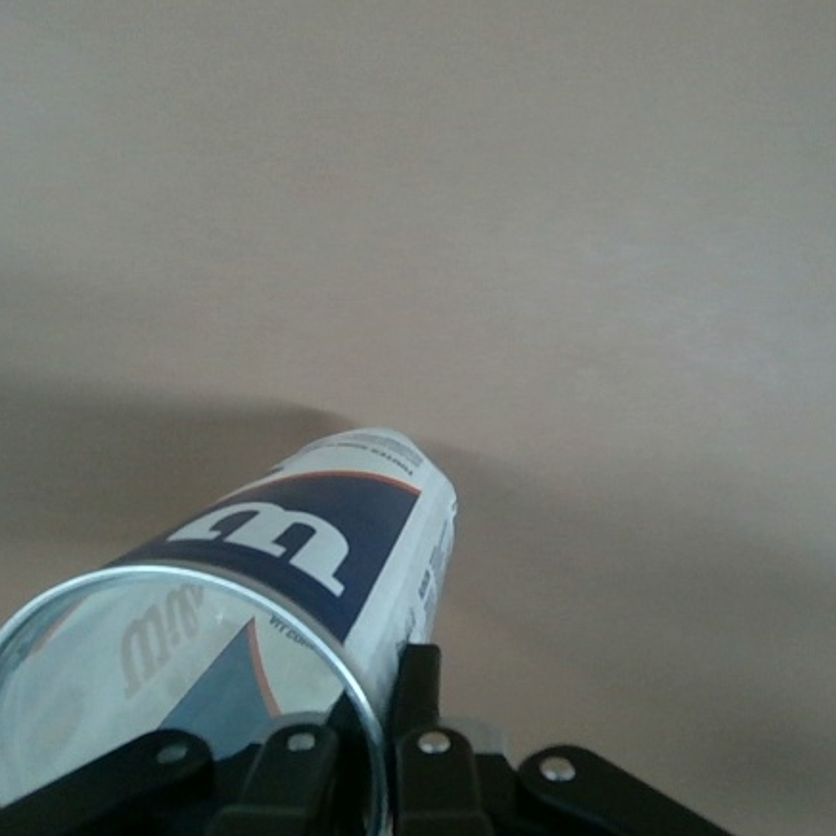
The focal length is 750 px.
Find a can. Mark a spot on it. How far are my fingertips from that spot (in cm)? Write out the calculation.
Where the fingertips would meet: at (396, 716), depth ≈ 16.4 cm
Can: at (277, 604), depth ≈ 12.1 cm
Forward = object depth - fingertip depth = 12.1 - 16.4 = -4.3 cm
Right of the fingertips ≈ -1.7 cm
Down from the fingertips ≈ -3.5 cm
Total distance = sqrt(forward^2 + right^2 + down^2) = sqrt((-4.3)^2 + (-1.7)^2 + (-3.5)^2) = 5.8 cm
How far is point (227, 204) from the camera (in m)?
0.34
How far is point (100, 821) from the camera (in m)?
0.10
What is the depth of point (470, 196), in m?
0.35
